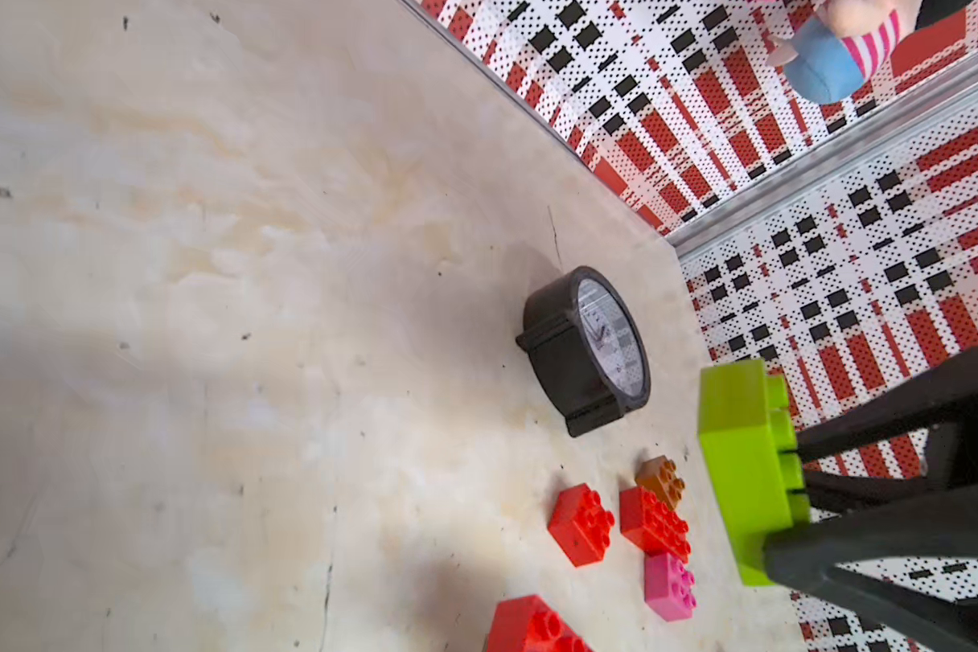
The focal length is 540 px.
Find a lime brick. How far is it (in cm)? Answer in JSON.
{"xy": [745, 396], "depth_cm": 15.9}
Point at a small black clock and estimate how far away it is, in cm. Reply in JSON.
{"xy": [578, 340], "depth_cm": 34.5}
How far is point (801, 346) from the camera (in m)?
0.739
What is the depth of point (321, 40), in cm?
30.7
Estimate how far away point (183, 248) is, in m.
0.200
